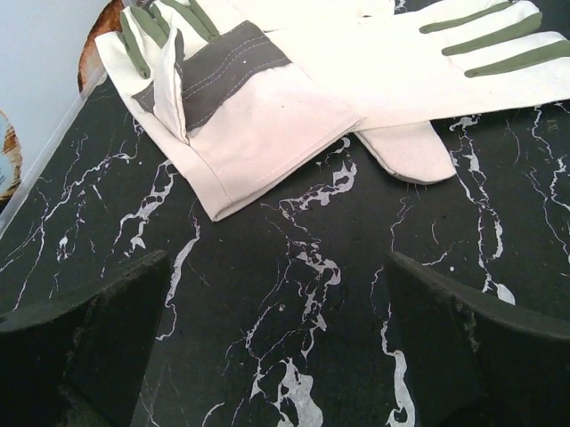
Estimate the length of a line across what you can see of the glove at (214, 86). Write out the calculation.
True size ≈ 13.2 cm
Edge pixels: (149, 135), (273, 43)
Size in pixels = sqrt((273 - 149)^2 + (135 - 43)^2) = 154 px
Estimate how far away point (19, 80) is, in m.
0.328
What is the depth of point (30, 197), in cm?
27.5
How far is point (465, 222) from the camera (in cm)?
22.4
